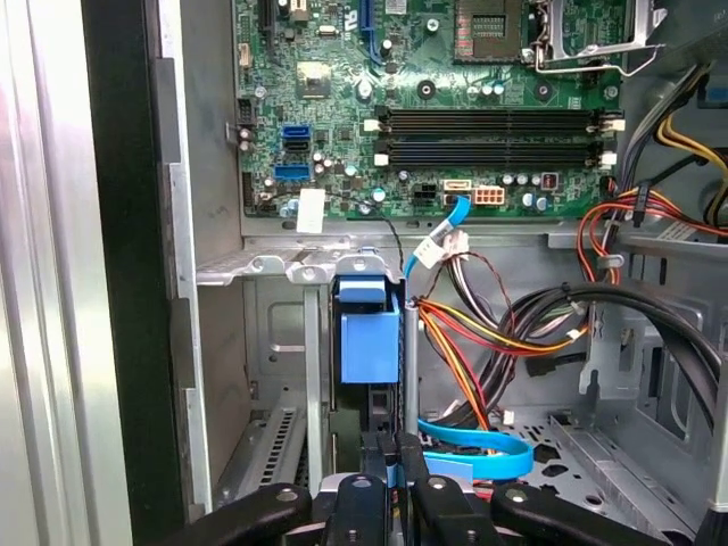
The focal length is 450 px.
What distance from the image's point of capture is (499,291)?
0.316 m

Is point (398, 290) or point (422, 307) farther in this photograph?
point (422, 307)

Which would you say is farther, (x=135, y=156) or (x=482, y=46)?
(x=482, y=46)

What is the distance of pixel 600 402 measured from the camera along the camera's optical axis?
31.8cm

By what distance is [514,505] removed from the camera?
0.335ft

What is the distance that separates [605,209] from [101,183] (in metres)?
0.271

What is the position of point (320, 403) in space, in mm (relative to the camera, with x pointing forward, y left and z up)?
(171, 17, -47)

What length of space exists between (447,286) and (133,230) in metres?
0.217

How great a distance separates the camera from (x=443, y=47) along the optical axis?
0.281 metres

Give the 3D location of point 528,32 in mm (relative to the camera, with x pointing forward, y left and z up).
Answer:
(279, -103, 155)

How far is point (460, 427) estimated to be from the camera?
0.267 meters

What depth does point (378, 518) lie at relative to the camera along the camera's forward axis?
0.095 meters

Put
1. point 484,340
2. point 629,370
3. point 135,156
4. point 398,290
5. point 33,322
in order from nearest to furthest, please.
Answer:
point 135,156 < point 398,290 < point 484,340 < point 629,370 < point 33,322

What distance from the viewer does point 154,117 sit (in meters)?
0.138

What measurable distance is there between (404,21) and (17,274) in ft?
1.043

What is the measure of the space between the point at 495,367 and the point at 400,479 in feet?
0.494

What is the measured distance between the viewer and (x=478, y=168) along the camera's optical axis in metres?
0.292

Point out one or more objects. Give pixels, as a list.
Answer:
- thin blue data cable (478, 458)
